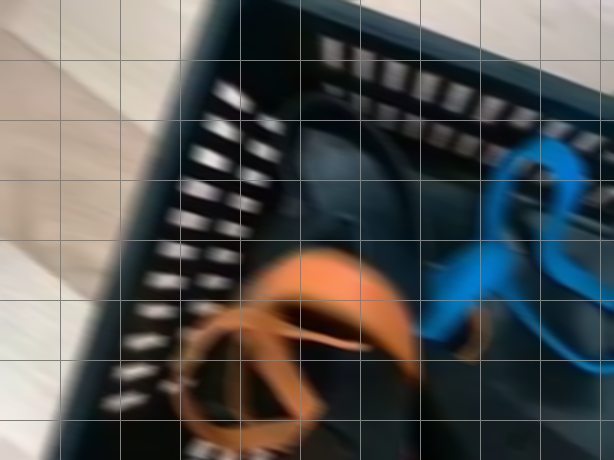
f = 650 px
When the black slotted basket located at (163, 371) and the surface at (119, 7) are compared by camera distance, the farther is the surface at (119, 7).
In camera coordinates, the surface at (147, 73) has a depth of 182 mm.
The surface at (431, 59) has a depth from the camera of 120 mm.
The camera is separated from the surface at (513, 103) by 124 mm.
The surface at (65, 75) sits 185 mm from the camera.
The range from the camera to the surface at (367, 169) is 167 mm.
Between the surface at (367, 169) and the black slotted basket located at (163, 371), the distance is 70 mm.
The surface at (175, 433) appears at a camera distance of 156 mm.
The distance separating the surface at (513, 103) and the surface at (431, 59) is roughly 18 mm.
